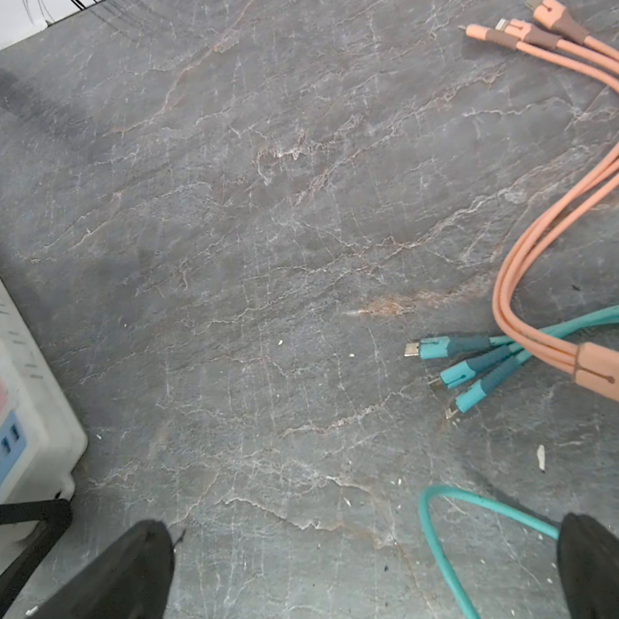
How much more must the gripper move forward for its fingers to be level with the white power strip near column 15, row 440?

Around 141 millimetres

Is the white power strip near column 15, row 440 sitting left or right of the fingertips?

Left

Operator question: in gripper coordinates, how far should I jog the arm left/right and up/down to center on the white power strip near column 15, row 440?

220 millimetres to the left, then 108 millimetres down

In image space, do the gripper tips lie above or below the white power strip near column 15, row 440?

Below

